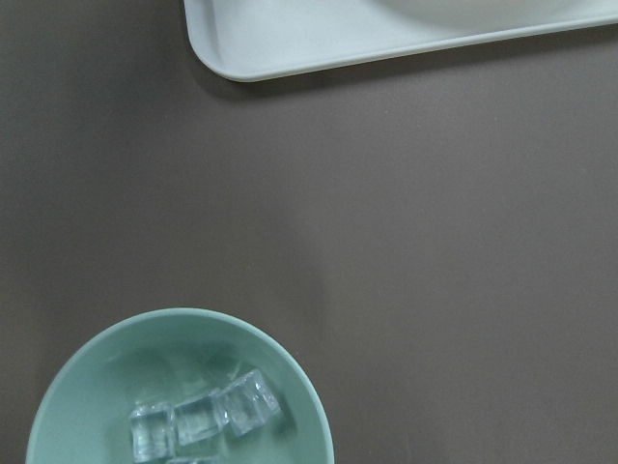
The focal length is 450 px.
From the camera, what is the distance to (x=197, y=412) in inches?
9.46

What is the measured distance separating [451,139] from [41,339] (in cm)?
26.6

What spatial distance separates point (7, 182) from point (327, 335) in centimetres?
21.3

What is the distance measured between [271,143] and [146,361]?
0.141m

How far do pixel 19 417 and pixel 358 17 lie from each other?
30.6 cm

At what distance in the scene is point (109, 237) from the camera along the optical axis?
0.263 meters

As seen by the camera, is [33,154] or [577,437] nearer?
[577,437]

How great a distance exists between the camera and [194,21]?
276 millimetres

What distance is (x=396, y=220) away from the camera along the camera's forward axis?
25.9cm

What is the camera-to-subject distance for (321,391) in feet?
0.814

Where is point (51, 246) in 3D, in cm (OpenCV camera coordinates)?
(-15.3, 1.0, 26.3)

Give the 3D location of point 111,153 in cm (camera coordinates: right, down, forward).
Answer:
(-12.0, -4.7, 27.0)

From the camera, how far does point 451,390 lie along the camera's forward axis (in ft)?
0.808

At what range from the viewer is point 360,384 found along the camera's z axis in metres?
0.248

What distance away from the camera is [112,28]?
0.920 feet

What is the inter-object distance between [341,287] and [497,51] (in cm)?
17.2

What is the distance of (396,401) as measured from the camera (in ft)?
0.808

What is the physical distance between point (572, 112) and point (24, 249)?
1.097 ft

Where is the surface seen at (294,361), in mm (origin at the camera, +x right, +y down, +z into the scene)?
(-8, 68, 234)

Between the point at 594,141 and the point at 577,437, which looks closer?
the point at 577,437
